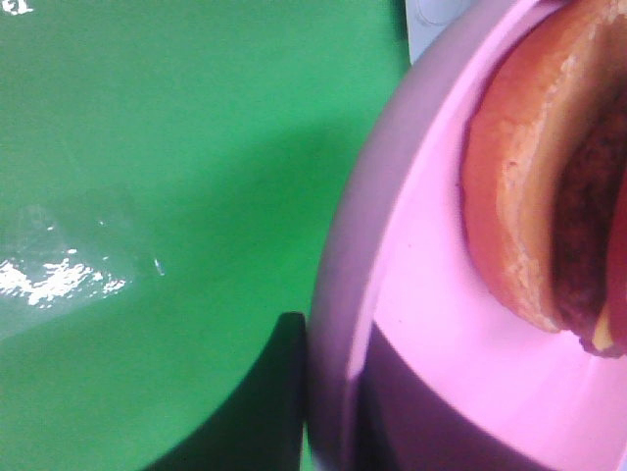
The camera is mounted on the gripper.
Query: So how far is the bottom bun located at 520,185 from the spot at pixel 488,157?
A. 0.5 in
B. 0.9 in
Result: A
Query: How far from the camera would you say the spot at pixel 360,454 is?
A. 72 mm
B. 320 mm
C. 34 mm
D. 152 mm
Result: A
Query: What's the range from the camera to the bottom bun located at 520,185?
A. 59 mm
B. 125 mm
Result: B
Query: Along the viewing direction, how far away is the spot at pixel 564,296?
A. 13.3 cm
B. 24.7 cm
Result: A
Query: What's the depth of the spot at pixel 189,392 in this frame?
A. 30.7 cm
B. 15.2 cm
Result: A
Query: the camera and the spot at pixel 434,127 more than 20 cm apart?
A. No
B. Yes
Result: A
